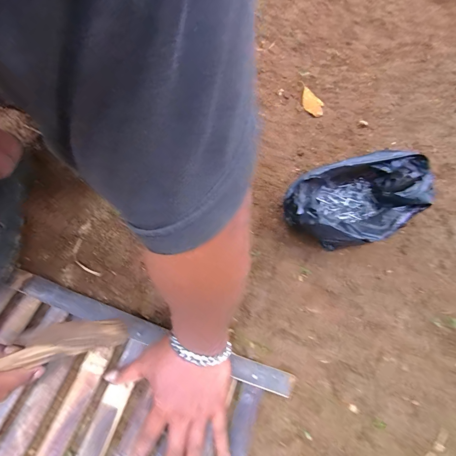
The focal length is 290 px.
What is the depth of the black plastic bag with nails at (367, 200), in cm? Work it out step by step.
Edges: (284, 218), (434, 179)
Real span: about 23.4 cm
Span in pixels = sqrt((434 - 284)^2 + (218 - 179)^2) = 155 px
Distance = focal length * real span / span in pixels = 290 * 23.4 / 155 = 43.8 cm
